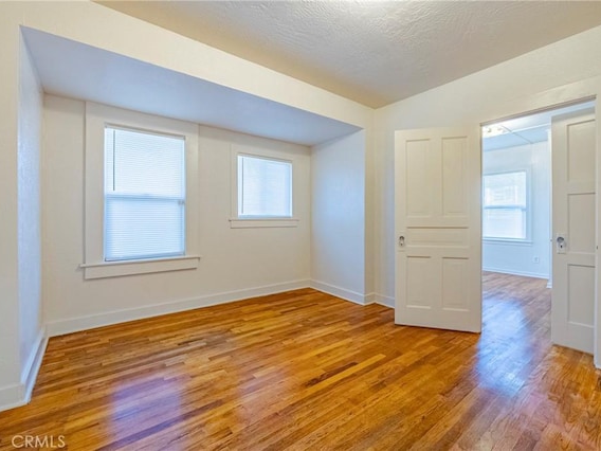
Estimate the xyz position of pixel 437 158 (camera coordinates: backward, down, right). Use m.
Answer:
(-2.99, -0.71, 1.45)

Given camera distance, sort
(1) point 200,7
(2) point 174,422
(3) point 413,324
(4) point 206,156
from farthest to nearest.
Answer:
1. (4) point 206,156
2. (3) point 413,324
3. (1) point 200,7
4. (2) point 174,422

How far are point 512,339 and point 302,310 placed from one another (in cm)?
215

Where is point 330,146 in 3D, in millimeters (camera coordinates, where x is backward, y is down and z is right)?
(-4277, -1210, 456)

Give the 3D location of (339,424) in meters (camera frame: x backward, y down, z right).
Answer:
(-1.55, 1.11, 0.21)

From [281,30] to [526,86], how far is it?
7.50 ft

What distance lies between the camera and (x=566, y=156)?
8.43ft

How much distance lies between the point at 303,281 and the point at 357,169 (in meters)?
1.99

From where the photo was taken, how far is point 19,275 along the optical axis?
5.51 feet

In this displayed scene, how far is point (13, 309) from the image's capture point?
163 centimetres

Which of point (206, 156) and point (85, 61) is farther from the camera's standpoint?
point (206, 156)

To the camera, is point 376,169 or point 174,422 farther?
point 376,169

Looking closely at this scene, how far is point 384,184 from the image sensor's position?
3764 mm

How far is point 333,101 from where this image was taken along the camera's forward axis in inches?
134

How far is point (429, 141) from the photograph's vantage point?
3019mm

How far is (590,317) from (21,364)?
14.2 ft

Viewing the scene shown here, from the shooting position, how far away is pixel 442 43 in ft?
8.09

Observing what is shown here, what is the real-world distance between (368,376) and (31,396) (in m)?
2.23

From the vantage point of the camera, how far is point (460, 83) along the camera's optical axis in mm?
3071

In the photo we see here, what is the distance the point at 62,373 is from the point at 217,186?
245 cm

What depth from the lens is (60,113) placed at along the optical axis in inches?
105

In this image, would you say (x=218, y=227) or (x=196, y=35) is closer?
(x=196, y=35)

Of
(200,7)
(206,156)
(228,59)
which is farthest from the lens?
(206,156)
